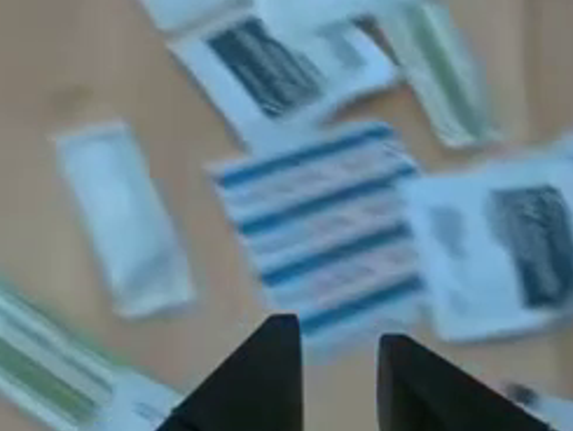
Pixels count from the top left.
(1) Estimate the camera's range to the point at (x=518, y=141).
Solution: 24.0 centimetres from the camera.
(2) Which is nearer to the camera, would you say: the point at (x=85, y=144) or the point at (x=522, y=40)?
Solution: The point at (x=85, y=144) is closest.
(3) What is the depth value of the point at (x=246, y=87)?
Solution: 23.4 centimetres or so.
(4) Say which is more distant from the camera: the point at (x=68, y=397) or the packets seen at (x=539, y=242).
Solution: The packets seen at (x=539, y=242) is farther.
